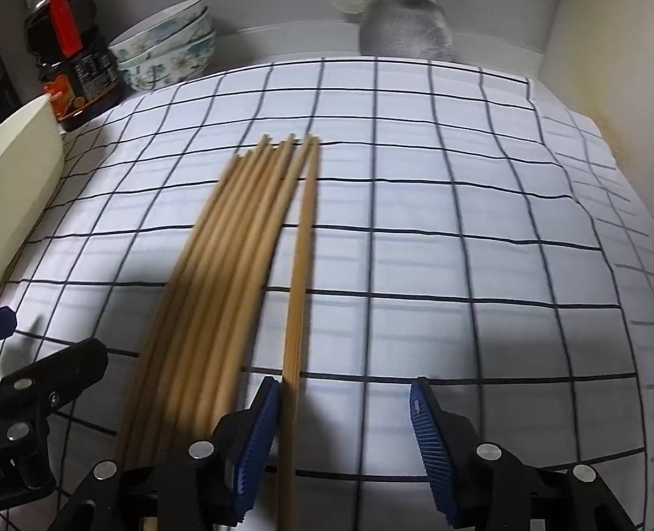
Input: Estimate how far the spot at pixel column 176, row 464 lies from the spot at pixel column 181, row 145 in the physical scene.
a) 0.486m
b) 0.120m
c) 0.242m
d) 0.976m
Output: c)
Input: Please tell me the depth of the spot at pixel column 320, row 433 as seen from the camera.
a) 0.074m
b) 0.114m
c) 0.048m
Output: b)
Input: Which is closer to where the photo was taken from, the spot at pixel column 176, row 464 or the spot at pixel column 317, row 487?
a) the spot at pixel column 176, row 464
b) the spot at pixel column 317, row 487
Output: a)
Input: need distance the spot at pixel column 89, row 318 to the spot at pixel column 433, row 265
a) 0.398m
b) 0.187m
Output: b)
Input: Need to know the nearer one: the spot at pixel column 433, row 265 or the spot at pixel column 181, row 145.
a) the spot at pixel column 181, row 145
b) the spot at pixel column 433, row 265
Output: b)
